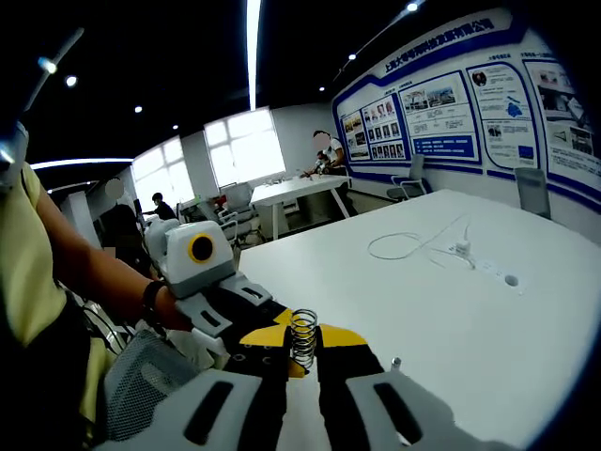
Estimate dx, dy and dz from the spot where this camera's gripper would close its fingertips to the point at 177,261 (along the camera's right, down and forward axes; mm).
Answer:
(-118, -36, 24)

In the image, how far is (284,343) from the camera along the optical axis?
8.0 centimetres

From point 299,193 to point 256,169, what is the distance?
8.578 feet

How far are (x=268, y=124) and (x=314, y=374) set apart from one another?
15.679ft

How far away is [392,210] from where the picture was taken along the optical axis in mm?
824

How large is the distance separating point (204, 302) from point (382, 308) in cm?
31.4

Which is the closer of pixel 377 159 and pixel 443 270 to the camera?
pixel 443 270

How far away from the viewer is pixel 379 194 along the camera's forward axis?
3619 mm

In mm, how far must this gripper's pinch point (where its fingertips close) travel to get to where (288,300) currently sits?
328

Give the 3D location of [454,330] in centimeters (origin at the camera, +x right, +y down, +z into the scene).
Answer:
(25.1, 16.4, 22.9)

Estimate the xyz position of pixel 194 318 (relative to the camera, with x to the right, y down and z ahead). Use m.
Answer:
(-0.092, 0.073, 0.137)

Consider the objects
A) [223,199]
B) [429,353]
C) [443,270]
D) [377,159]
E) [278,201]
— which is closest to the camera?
[429,353]

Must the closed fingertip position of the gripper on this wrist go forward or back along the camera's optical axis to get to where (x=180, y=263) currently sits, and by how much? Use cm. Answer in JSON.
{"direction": "forward", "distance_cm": 2.7}

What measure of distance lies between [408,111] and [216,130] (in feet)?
13.122

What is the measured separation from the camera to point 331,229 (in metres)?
0.784

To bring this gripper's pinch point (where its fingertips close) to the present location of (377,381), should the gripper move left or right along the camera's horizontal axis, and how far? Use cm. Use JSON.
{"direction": "right", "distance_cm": 2.0}

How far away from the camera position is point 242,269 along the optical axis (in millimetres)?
635

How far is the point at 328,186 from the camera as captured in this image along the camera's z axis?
2.186 metres

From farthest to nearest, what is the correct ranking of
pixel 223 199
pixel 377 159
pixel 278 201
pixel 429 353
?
pixel 223 199
pixel 377 159
pixel 278 201
pixel 429 353

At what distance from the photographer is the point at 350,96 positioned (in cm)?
326.4

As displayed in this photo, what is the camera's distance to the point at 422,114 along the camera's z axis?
1904 millimetres

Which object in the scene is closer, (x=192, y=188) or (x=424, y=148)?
(x=424, y=148)

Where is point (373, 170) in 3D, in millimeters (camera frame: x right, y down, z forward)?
(1359, -1216, 3592)

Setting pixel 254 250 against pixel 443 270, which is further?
pixel 254 250

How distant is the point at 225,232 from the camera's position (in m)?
2.433

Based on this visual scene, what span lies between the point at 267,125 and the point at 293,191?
9.587ft

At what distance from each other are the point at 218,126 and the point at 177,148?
1.167 meters
